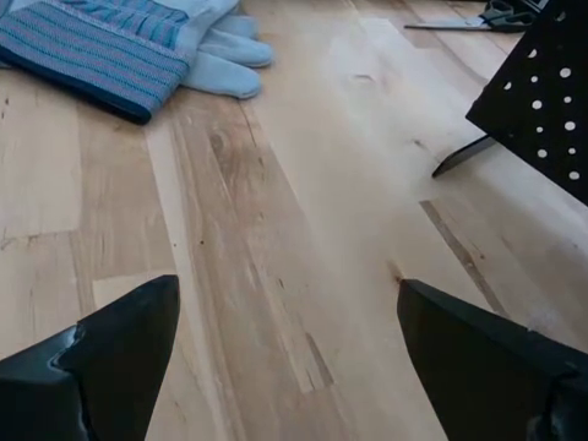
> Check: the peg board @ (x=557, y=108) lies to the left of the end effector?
No.
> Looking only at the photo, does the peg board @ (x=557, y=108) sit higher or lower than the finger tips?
Higher.
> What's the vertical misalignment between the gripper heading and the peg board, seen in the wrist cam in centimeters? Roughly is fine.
3 cm up.
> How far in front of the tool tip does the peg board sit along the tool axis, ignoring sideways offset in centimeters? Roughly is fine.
19 cm.
